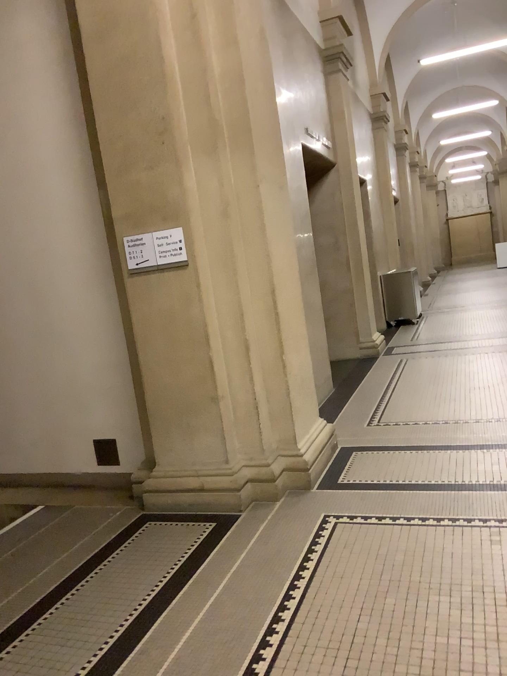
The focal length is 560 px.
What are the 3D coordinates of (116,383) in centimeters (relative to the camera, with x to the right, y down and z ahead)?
(-102, 35, 416)

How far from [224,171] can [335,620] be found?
2603mm

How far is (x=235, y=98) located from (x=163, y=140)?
0.57 m

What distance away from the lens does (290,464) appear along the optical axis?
373 cm

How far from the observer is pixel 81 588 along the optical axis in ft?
9.44

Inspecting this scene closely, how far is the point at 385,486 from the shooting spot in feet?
11.7

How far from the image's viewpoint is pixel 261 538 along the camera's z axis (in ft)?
10.2

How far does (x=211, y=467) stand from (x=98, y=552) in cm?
84

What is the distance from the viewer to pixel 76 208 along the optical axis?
4047 millimetres

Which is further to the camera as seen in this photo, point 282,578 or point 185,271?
point 185,271

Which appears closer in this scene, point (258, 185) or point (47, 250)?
point (258, 185)

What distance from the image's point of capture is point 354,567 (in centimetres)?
269

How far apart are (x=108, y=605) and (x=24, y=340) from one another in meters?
2.41

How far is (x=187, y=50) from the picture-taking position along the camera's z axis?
344 cm

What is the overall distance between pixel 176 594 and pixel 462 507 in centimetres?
162

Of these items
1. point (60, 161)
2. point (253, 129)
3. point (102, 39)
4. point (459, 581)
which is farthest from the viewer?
point (60, 161)

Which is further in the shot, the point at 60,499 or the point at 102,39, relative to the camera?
the point at 60,499

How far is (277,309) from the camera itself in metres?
3.80

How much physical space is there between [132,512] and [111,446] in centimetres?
65

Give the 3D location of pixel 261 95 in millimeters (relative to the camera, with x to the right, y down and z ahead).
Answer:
(48, -1665, 3891)

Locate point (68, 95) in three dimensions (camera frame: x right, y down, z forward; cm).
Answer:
(-129, -167, 391)

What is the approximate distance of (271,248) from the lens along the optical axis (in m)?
3.70

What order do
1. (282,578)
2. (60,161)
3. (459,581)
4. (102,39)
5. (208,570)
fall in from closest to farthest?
(459,581)
(282,578)
(208,570)
(102,39)
(60,161)
